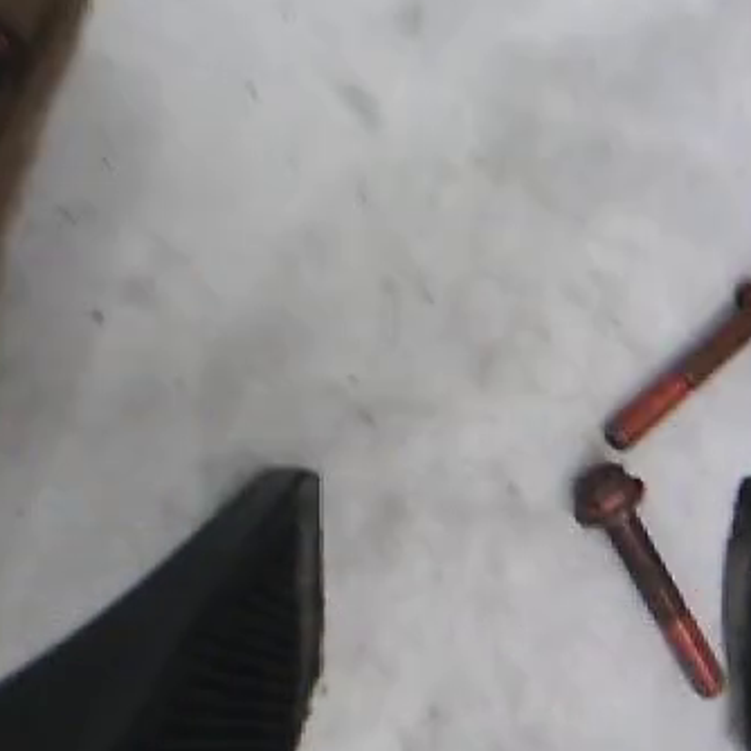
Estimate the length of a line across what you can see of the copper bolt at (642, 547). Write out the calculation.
Actual size ≈ 5.9 cm
Endpoints: (588, 470), (708, 642)
Apparent size = sqrt((708 - 588)^2 + (642 - 470)^2) = 210 px
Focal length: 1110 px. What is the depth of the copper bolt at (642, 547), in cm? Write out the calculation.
Distance = focal length * actual size / apparent size = 1110 * 5.9 / 210 = 31.2 cm
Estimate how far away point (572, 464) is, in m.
0.292
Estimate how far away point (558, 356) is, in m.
0.294
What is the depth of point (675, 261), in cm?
31.8
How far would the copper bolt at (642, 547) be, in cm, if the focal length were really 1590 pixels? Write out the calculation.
Distance = focal length * actual size / apparent size = 1590 * 5.9 / 210 = 44.7 cm
